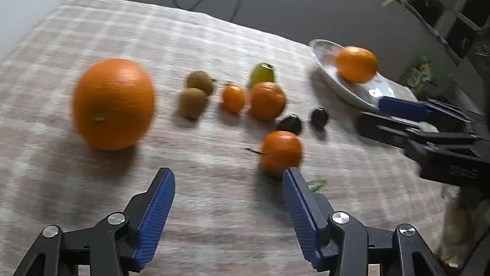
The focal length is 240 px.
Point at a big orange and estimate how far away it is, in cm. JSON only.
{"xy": [113, 106], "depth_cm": 12.9}
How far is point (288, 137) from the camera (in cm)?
18.3
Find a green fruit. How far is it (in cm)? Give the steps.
Position in the image: (263, 73)
Endpoints: (250, 76), (274, 70)
Span in the image = √((274 - 250)² + (76 - 70)²) = 25 px
Physical span ≈ 2.8 cm
Distance = focal length × physical span / span in the image = 240 × 2.8 / 25 = 26.9 cm
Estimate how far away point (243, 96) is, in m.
0.231
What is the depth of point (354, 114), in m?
0.314
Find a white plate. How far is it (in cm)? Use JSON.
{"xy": [361, 100], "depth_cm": 27.7}
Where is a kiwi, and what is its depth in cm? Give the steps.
Position in the image: (192, 100)
Endpoints: (188, 118), (196, 88)
Span in the image = √((196 - 188)² + (118 - 88)²) = 31 px
Physical span ≈ 2.8 cm
Distance = focal length × physical span / span in the image = 240 × 2.8 / 31 = 21.7 cm
